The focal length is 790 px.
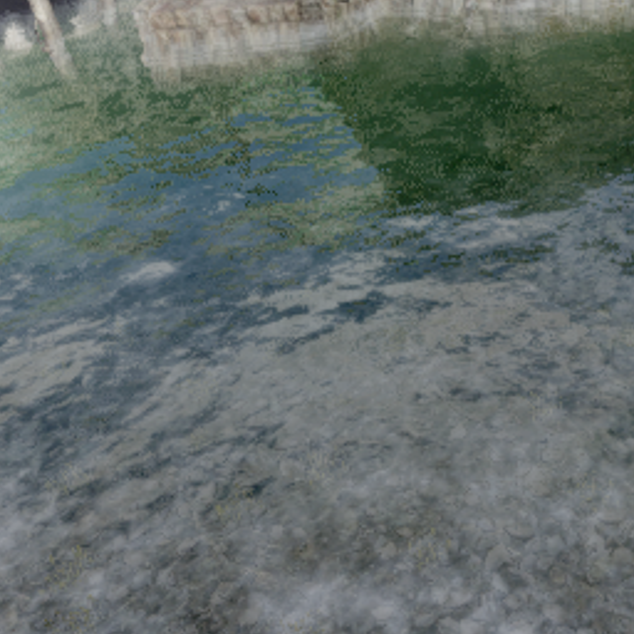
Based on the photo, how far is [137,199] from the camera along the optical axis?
48.3 feet

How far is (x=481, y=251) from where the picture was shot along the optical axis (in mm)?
10697

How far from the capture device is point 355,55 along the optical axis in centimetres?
1765

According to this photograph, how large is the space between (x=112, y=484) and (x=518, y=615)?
4.58 metres

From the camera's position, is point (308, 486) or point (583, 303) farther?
point (583, 303)

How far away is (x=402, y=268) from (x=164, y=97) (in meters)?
9.43

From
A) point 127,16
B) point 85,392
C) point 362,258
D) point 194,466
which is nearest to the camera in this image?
point 194,466

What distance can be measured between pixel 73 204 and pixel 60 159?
222 cm

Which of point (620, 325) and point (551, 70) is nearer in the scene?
point (620, 325)

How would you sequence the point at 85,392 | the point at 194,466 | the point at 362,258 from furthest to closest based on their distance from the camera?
the point at 362,258 > the point at 85,392 > the point at 194,466

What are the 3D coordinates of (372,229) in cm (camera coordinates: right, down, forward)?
(91, -136, 1208)

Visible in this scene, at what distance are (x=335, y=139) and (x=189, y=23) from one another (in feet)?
17.7

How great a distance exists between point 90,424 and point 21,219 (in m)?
6.56

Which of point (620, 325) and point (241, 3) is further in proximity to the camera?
point (241, 3)

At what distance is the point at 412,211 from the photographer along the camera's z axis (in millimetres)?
12234

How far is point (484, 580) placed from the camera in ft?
21.3

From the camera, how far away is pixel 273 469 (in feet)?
27.5

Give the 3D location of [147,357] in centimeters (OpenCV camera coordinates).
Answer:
(-204, 49, 1071)

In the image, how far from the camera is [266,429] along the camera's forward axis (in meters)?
8.96

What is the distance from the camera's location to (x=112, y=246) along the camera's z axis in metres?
13.5

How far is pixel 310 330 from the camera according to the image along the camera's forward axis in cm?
1034

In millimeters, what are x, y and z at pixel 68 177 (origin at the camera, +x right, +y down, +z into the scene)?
(-4525, -2690, 16096)

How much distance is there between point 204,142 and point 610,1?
29.0 feet
